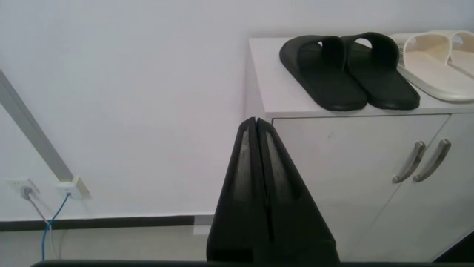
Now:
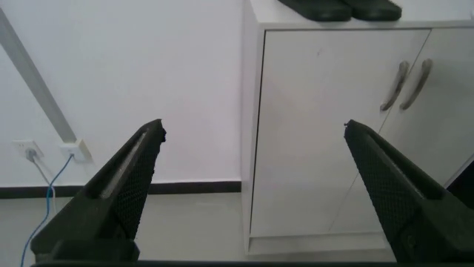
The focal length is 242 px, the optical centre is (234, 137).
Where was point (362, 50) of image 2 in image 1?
[376, 133]
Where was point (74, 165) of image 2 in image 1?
[72, 201]
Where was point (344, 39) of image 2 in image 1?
[358, 125]
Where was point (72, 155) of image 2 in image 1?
[69, 194]
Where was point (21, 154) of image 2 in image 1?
[16, 192]
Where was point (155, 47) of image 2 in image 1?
[155, 95]
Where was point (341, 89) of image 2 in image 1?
[351, 166]
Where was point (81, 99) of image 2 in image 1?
[79, 142]
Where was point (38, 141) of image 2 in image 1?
[34, 179]
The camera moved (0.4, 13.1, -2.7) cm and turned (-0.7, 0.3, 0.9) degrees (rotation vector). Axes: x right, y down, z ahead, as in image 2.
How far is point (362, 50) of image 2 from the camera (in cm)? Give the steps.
In image 1: (376, 133)
Lens distortion: small
Without the rotation = (376, 133) rotated by (0.7, -0.3, -0.9) degrees = (374, 128)
Disparity in y = 128 - 50 = 78 px
Pixels from centre = 128 - 137 = -9 px
Depth = (focal length * move down - pixels from centre * move ahead) / disparity = (242 * 13.1 - (-9) * (-2.7)) / 78 = (3170.2 - 24.3) / 78 = 3145.9 / 78 = 40.3 cm
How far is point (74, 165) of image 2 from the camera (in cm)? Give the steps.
In image 1: (72, 201)
Lens distortion: small
Without the rotation = (72, 201) rotated by (0.7, -0.3, -0.9) degrees = (72, 201)
Disparity in y = 201 - 165 = 36 px
Pixels from centre = 201 - 137 = 64 px
Depth = (focal length * move down - pixels from centre * move ahead) / disparity = (242 * 13.1 - 64 * (-2.7)) / 36 = (3170.2 - (-172.8)) / 36 = 3343 / 36 = 92.9 cm
